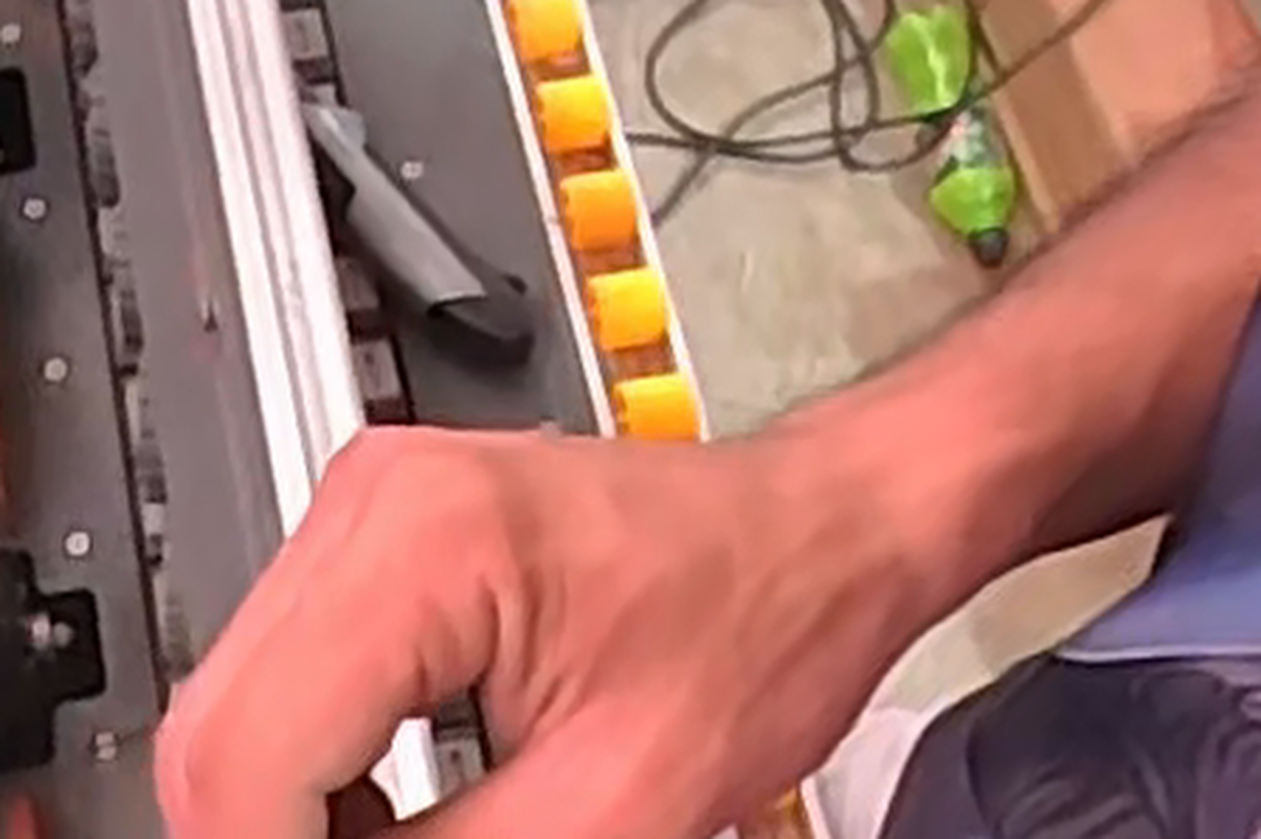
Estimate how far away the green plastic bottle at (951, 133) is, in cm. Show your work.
Opposite edges: (914, 4), (990, 266)
True span ≈ 21.9 cm
Span in pixels = √((990 − 914)² + (266 − 4)²) = 273 px
Focal length ≈ 2020 px
Distance = focal length × true span / span in pixels = 2020 × 21.9 / 273 = 162.0 cm
